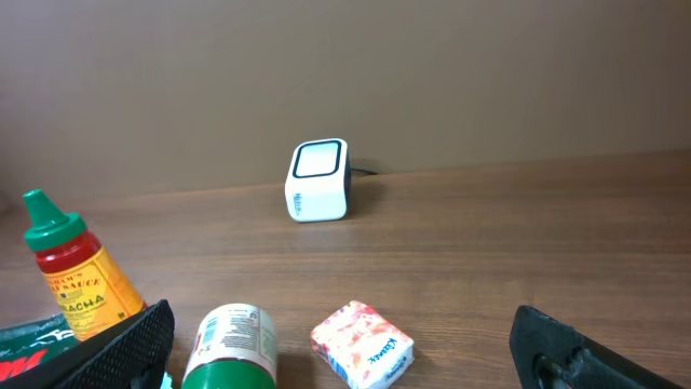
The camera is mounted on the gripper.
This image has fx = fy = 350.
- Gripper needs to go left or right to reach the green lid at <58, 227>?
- Left.
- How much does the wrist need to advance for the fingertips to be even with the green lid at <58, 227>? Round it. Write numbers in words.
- Seventeen centimetres.
